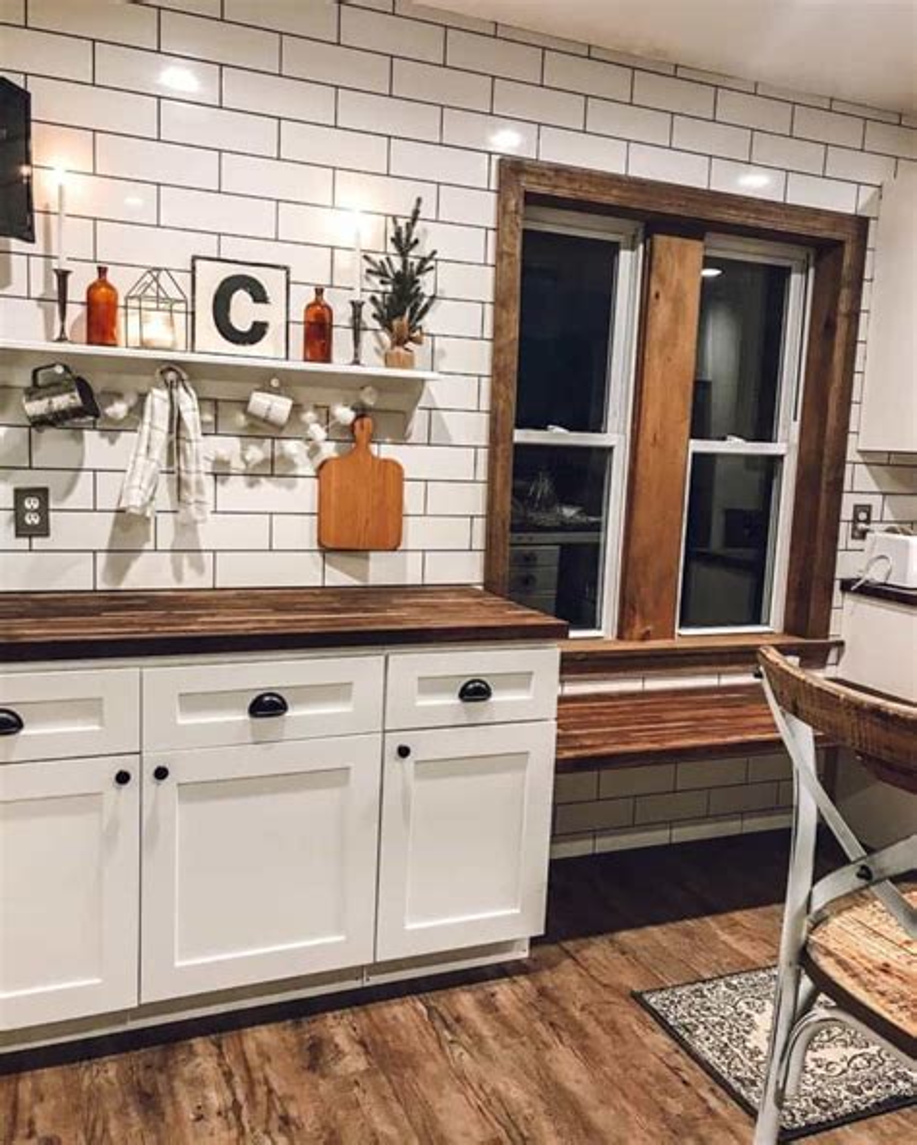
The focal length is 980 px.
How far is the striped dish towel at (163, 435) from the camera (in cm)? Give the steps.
Edge pixels: (166, 368), (149, 517)
Physical size: about 37.3 cm
Apparent size = sqrt((166 - 149)^2 + (517 - 368)^2) = 150 px
Distance = focal length * physical size / apparent size = 980 * 37.3 / 150 = 243.7 cm
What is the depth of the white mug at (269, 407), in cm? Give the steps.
Edge pixels: (248, 401), (290, 415)
Physical size: about 11.6 cm
Apparent size = sqrt((290 - 248)^2 + (415 - 401)^2) = 44 px
Distance = focal length * physical size / apparent size = 980 * 11.6 / 44 = 258.4 cm
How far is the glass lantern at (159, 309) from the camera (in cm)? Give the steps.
Edge pixels: (155, 268), (155, 349)
Physical size: about 20.1 cm
Apparent size = 349 - 268 = 81 px
Distance = focal length * physical size / apparent size = 980 * 20.1 / 81 = 243.2 cm
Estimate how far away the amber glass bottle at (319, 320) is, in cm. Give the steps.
Edge pixels: (318, 287), (317, 364)
Physical size: about 20.0 cm
Apparent size = sqrt((318 - 317)^2 + (364 - 287)^2) = 77 px
Distance = focal length * physical size / apparent size = 980 * 20.0 / 77 = 254.5 cm
